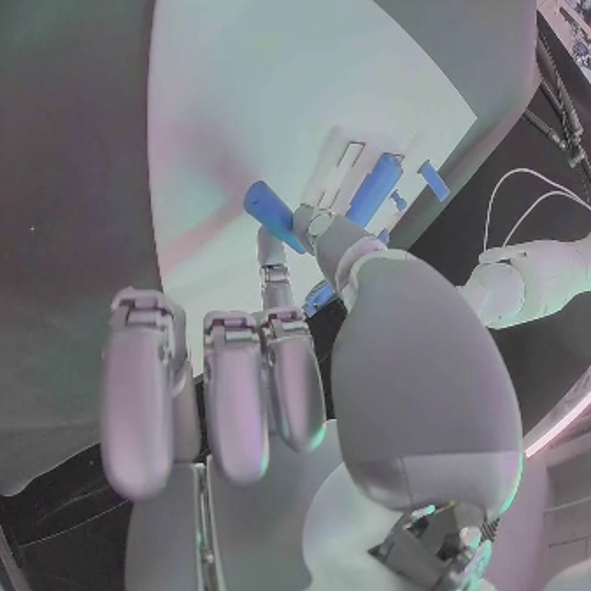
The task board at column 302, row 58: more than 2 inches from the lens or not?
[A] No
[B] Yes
[B]
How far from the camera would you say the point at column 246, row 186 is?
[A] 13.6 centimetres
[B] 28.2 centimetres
[A]
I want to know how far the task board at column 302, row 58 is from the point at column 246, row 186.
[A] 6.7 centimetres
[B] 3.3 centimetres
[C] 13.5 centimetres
[A]
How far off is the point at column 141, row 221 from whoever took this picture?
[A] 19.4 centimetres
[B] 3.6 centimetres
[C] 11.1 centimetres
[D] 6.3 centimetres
[C]
